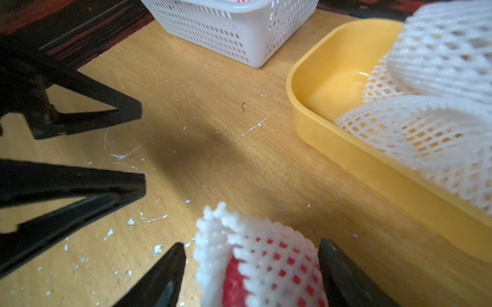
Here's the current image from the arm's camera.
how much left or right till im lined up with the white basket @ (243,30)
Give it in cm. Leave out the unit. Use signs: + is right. -1
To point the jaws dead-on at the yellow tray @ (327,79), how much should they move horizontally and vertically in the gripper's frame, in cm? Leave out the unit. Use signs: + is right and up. [11, 6]
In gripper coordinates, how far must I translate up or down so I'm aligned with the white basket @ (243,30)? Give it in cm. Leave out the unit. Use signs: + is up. 12
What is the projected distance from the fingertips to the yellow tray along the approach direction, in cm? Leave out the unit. 20
